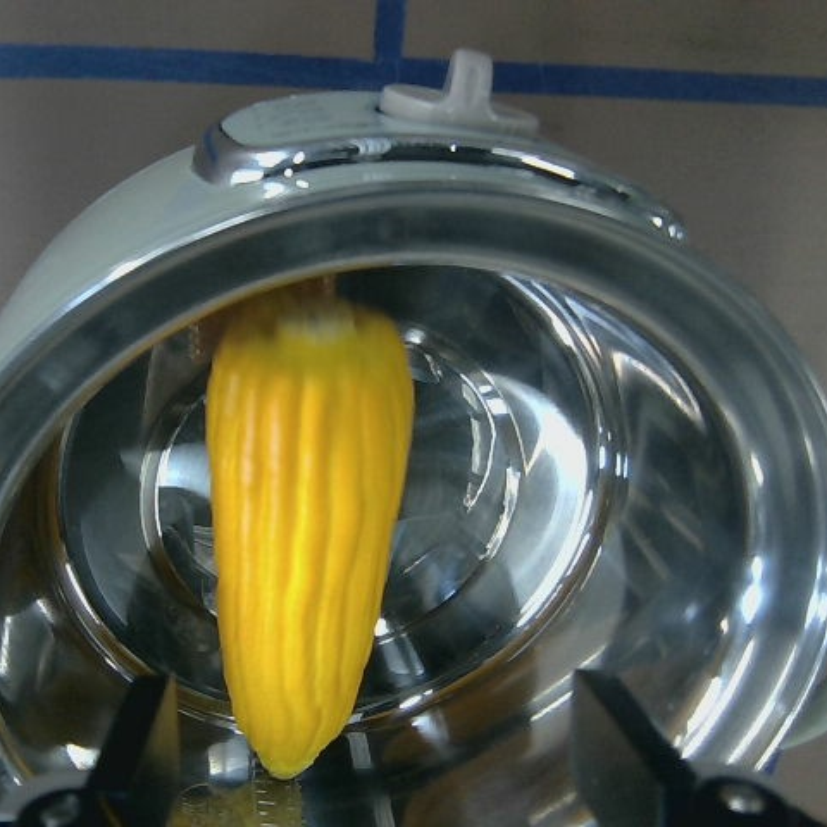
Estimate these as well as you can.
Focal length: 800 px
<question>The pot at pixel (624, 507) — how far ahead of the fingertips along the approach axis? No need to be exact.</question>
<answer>10 centimetres</answer>
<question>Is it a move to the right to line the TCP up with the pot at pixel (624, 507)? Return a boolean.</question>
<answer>True</answer>
